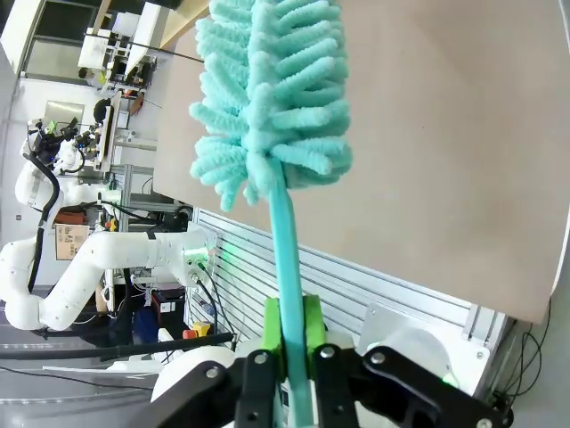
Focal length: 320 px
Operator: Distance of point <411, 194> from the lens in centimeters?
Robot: 35.7 cm
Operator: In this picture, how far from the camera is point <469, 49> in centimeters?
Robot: 27.6 cm
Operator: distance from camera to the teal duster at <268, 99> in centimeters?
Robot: 11.5 cm
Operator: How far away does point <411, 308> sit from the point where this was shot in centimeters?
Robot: 42.4 cm
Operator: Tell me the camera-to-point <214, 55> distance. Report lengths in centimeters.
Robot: 12.3 cm
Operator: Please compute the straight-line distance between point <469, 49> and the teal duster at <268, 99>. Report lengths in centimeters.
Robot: 30.3 cm
